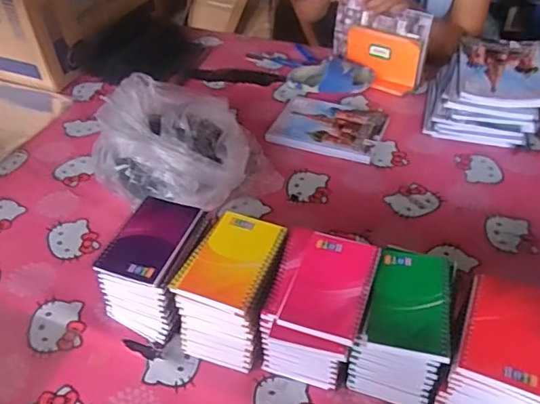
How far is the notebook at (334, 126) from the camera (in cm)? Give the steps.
Edges: (277, 117), (381, 139)
Physical size ≈ 20.1 cm
Size in pixels = √((381 − 277)² + (139 − 117)²) = 106 px
Focal length ≈ 530 px
Distance = focal length × physical size ÷ size in pixels = 530 × 20.1 ÷ 106 = 100.5 cm
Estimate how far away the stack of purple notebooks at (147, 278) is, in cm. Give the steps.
Edges: (167, 200), (128, 328)
Physical size ≈ 17.0 cm
Size in pixels = √((167 − 128)² + (328 − 200)²) = 134 px
Distance = focal length × physical size ÷ size in pixels = 530 × 17.0 ÷ 134 = 67.2 cm
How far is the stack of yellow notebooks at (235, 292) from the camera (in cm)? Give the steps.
Edges: (238, 213), (203, 360)
Physical size ≈ 18.3 cm
Size in pixels = √((238 − 203)² + (360 − 213)²) = 151 px
Distance = focal length × physical size ÷ size in pixels = 530 × 18.3 ÷ 151 = 64.2 cm
